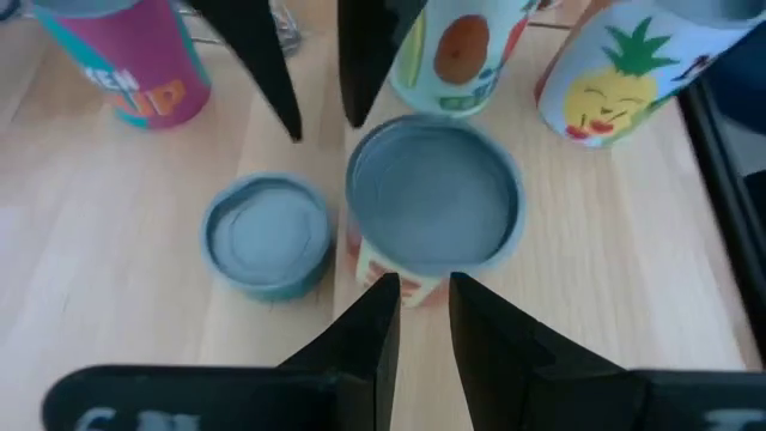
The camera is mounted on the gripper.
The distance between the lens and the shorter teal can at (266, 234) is 20.3 centimeters.
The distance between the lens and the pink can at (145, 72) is 20.8 centimeters.
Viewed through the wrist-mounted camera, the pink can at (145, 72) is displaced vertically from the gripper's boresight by 5.9 centimeters up.
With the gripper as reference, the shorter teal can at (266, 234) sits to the left.
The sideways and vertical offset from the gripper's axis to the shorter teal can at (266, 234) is 7.3 centimeters left and 2.1 centimeters down.
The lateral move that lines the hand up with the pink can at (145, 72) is 14.1 centimeters left.
